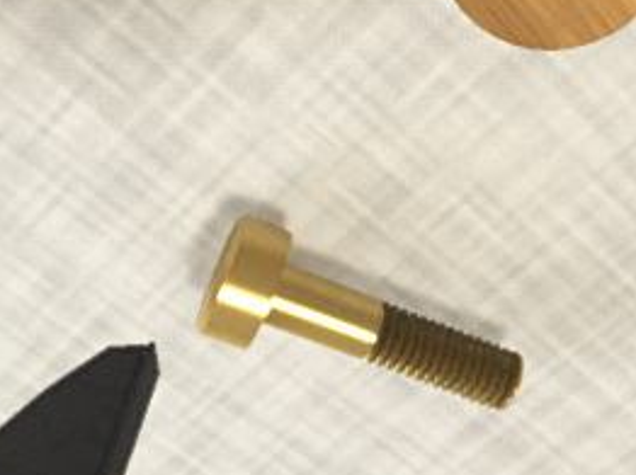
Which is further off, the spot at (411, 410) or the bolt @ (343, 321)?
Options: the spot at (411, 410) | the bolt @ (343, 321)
the spot at (411, 410)
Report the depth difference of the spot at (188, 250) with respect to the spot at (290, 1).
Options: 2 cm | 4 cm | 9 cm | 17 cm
4 cm
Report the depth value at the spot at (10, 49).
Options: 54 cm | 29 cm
29 cm
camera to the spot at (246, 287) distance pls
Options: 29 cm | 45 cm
29 cm
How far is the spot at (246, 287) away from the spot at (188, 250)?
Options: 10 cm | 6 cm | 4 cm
4 cm
